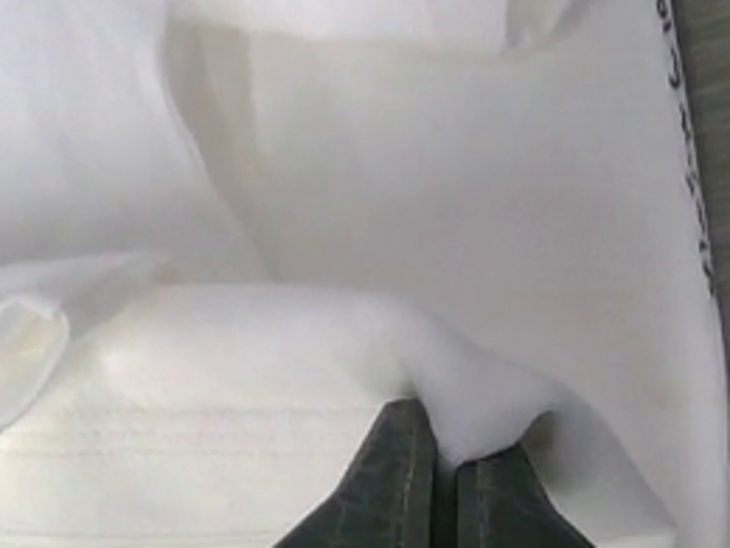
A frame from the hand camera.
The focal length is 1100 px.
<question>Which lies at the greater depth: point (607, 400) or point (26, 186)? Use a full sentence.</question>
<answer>In this photo, of point (607, 400) and point (26, 186), the more distant one is point (26, 186).</answer>
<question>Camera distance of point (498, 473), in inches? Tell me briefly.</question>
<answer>The scene depth at point (498, 473) is 4.5 inches.</answer>
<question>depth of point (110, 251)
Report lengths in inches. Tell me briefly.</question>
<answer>In camera coordinates, point (110, 251) has a depth of 9.8 inches.</answer>
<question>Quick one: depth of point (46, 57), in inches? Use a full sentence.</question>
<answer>Relative to the camera, point (46, 57) sits at a depth of 9.6 inches.</answer>
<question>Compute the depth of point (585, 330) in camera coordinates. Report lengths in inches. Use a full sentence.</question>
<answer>The estimated depth of point (585, 330) from the camera is 8.6 inches.</answer>
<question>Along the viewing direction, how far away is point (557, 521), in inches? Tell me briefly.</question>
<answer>Along the camera's viewing axis, point (557, 521) is 3.9 inches out.</answer>
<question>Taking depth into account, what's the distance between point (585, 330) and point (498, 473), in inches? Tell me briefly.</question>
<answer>The estimated distance from point (498, 473) to point (585, 330) is 4.2 inches.</answer>
